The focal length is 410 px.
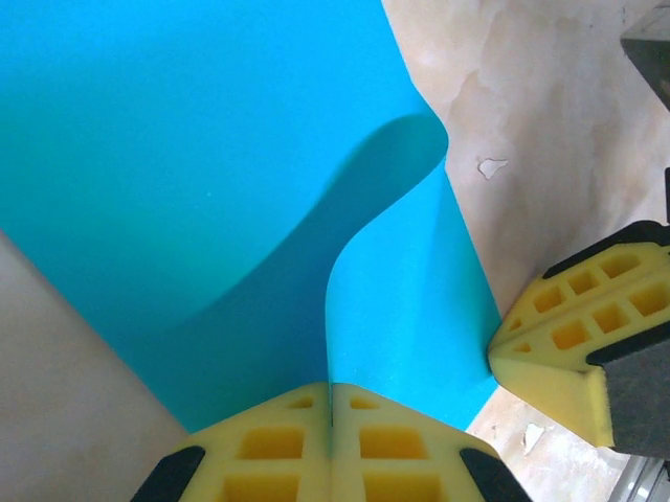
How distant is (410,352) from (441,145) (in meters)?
0.06

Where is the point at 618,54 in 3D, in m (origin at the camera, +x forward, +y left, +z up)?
(0.183, -0.131, 0.090)

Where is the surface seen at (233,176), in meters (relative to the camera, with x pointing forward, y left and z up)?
(0.087, 0.020, 0.017)

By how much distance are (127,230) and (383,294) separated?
0.07 meters

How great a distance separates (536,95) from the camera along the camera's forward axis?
150mm

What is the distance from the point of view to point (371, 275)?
0.11 meters

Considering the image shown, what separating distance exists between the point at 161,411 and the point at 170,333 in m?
0.02

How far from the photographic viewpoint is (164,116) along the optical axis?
0.256 feet

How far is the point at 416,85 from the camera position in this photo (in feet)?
0.38

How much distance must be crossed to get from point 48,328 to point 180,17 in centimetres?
6.2

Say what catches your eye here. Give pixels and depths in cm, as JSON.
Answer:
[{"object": "small white fleck", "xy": [490, 165], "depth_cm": 13.8}]

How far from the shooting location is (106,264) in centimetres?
7.5

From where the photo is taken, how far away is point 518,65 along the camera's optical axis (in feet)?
0.47

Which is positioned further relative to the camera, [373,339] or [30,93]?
[373,339]

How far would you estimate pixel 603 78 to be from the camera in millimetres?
178

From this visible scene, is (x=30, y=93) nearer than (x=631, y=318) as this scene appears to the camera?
Yes

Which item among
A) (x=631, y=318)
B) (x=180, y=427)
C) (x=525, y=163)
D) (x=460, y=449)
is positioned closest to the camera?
(x=460, y=449)

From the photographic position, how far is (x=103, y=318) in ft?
0.25
